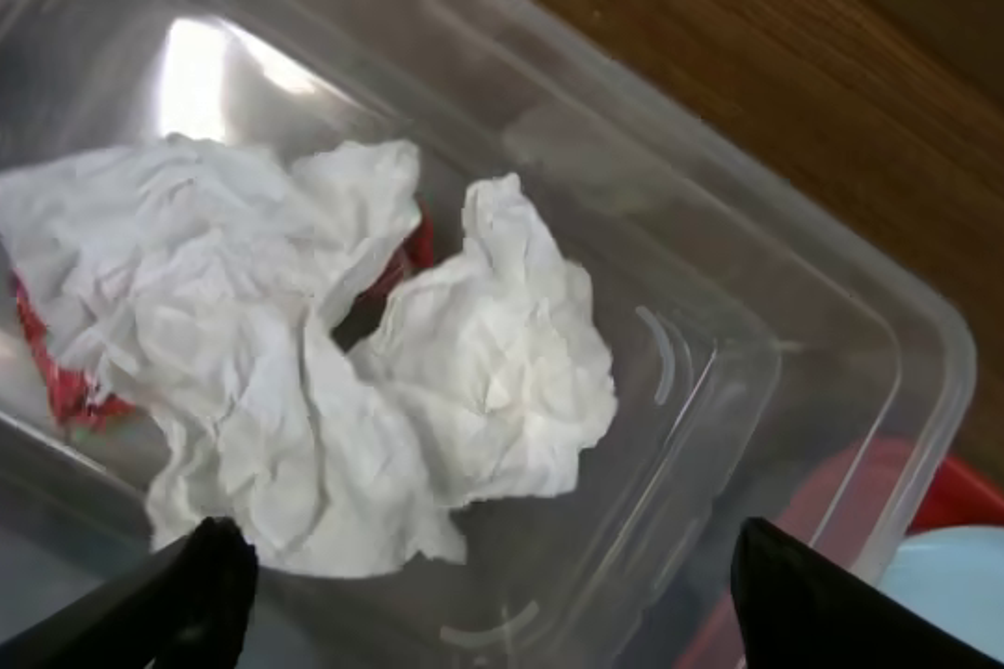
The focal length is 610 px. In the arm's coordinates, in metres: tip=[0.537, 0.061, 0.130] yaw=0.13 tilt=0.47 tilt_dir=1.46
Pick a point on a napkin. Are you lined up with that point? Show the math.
Napkin: pixel (309, 372)
Where the gripper would land: (452, 436)
Offset right in the picture ≈ -0.046 m
Offset up in the picture ≈ 0.021 m
Picture right, in the arm's axes = (cos(yaw), sin(yaw)) = (cos(0.13), sin(0.13)) = (0.992, 0.130)
Picture up, in the arm's axes = (-sin(yaw), cos(yaw)) = (-0.130, 0.992)
Move = offset right × picture right + offset up × picture up = -0.046 × (0.992, 0.130) + 0.021 × (-0.130, 0.992) = (-0.048, 0.015) m
Target = tip + move = (0.537, 0.061) + (-0.048, 0.015) = (0.489, 0.076) m
Distance to move = √((-0.048)² + 0.015²) = 0.050 m
Lined up (within 0.02 m)? 0.050 ≥ 0.02, so no
